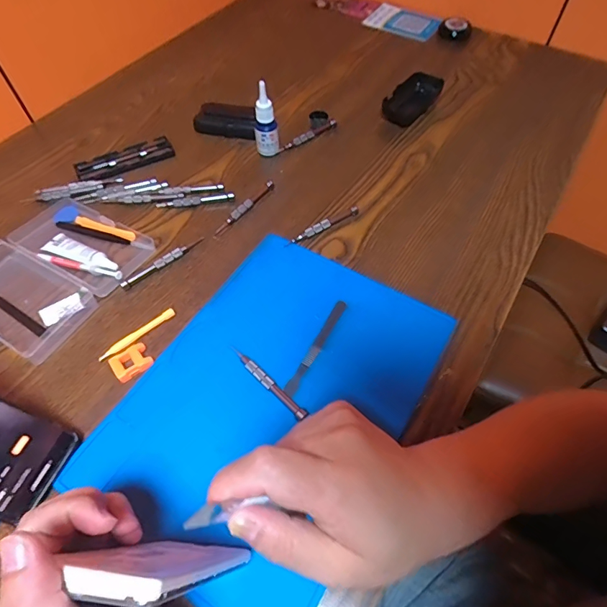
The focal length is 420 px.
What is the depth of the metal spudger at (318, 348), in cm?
41.1
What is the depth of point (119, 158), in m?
0.56
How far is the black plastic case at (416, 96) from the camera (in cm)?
62.6
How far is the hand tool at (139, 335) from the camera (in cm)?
41.9
